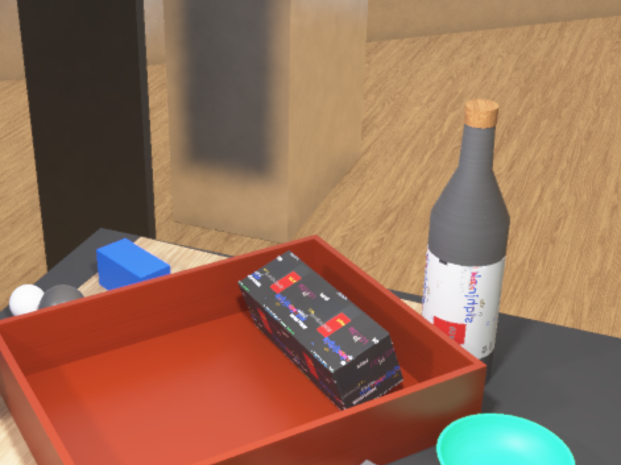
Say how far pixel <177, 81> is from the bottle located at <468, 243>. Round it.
~71 in
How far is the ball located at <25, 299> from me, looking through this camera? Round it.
~44 in
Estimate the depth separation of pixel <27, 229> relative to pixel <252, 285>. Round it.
~68 in
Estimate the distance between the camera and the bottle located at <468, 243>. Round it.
~38 in
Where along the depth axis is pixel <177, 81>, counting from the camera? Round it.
~105 in
